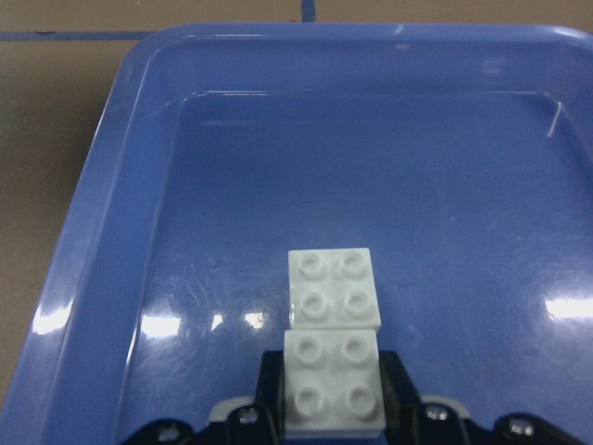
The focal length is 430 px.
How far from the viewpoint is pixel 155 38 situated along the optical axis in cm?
23.1

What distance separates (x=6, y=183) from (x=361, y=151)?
0.179 metres

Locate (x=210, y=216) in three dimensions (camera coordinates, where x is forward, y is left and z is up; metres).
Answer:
(0.202, 0.041, 0.003)

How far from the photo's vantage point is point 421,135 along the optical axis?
0.234 metres

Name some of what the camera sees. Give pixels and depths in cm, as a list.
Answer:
- blue plastic tray (111,212): 17.7 cm
- studded white plastic blocks (333,289): 16.1 cm

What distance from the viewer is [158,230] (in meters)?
0.198

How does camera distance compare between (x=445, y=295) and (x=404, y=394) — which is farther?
(x=445, y=295)

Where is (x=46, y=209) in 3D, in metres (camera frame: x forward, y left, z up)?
(0.203, 0.119, 0.006)

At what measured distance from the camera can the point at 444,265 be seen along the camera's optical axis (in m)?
0.189

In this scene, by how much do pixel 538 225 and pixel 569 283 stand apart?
0.030 meters

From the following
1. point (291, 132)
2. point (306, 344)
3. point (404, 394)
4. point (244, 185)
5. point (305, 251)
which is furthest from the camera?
point (291, 132)

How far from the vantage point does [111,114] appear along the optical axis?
20.3cm

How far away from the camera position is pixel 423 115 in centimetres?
24.3

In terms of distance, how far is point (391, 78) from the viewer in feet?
0.810

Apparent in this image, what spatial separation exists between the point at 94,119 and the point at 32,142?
33 mm

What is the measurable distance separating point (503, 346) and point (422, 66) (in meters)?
0.155

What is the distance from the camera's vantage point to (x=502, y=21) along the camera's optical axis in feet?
0.982
